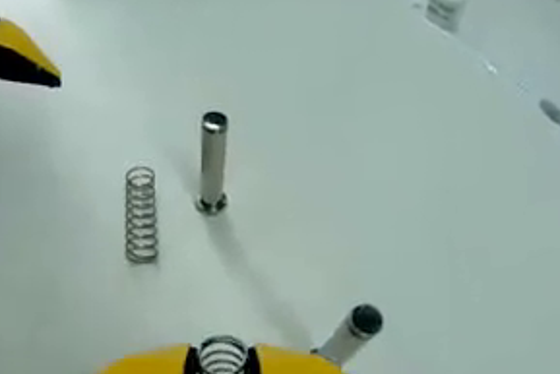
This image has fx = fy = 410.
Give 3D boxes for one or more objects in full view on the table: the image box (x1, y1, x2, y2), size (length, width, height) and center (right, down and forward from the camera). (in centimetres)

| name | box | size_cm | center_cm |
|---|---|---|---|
| metal cylindrical pin | [196, 112, 229, 215] | [1.3, 0.9, 5.8] | [-3.2, -0.8, 19.2] |

